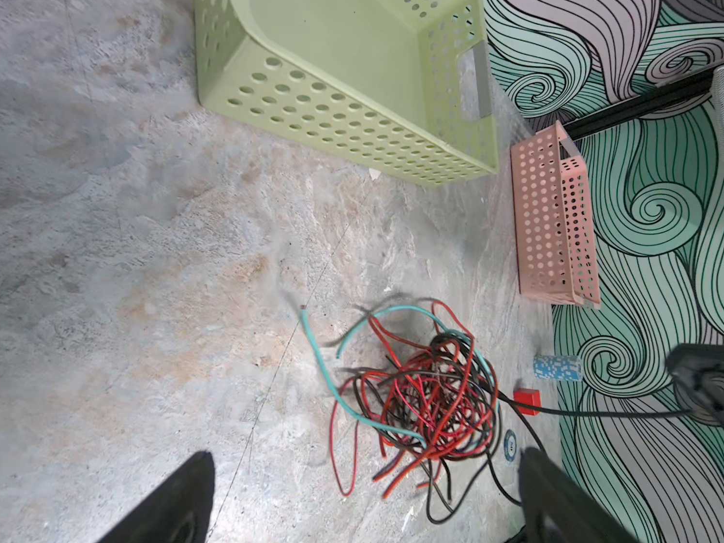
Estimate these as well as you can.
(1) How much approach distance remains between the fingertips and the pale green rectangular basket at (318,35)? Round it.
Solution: 29 centimetres.
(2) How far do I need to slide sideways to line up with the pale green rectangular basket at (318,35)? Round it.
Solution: Left 4 centimetres.
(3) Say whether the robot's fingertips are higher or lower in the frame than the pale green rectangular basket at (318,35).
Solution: Lower.
